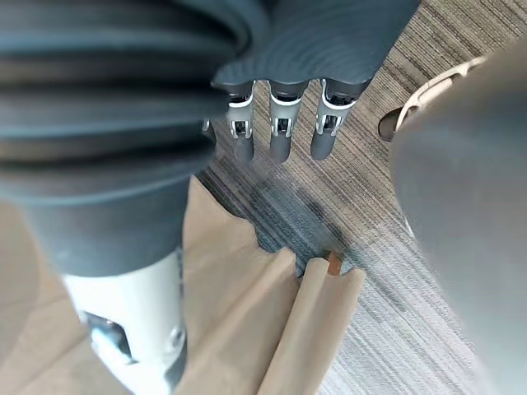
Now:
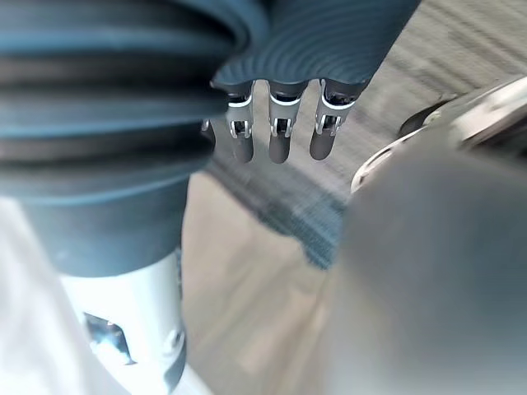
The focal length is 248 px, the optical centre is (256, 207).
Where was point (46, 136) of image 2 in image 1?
on the gripper
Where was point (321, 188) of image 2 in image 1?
[288, 171]
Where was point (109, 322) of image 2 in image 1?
on the gripper
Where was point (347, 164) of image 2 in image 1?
hidden
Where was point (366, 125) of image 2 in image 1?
hidden
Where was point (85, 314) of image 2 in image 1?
on the gripper
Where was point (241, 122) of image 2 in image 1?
on the gripper
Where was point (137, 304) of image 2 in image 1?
on the gripper
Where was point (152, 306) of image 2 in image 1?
on the gripper
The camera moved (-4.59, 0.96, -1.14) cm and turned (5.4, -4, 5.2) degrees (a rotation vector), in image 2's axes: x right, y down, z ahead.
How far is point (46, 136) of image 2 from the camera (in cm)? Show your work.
In image 1: it moves with the camera, so can't triangulate
Estimated depth ≈ 4.5 cm
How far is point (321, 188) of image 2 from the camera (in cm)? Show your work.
In image 1: (288, 171)
Lens distortion: small
With the camera's turn undone = (288, 171) rotated by (-5.4, 4, -5.2) degrees = (303, 191)
Shift in x = 303 - 321 = -18 px
Pixels from centre = 303 - 256 = 47 px
Depth = (focal length · move right - pixels from centre · move ahead) / shift = (248 · (-4.59) - 47 · (-1.14)) / (-18) = (-1138.32 - (-53.58)) / (-18) = -1084.74 / (-18) = 60.3 cm
